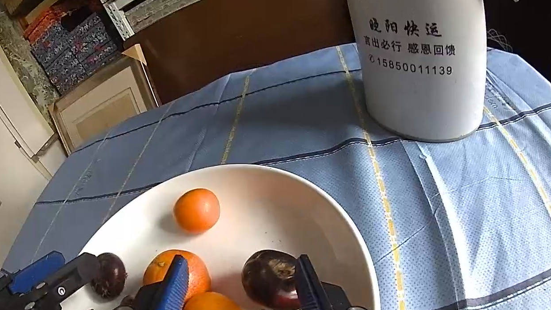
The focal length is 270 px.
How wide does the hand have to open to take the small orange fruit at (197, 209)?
My estimate is 3.8cm.
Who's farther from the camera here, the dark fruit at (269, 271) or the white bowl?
I'd go with the white bowl.
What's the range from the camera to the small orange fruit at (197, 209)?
21.4cm.
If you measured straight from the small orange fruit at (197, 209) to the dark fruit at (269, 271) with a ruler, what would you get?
About 8.5cm.
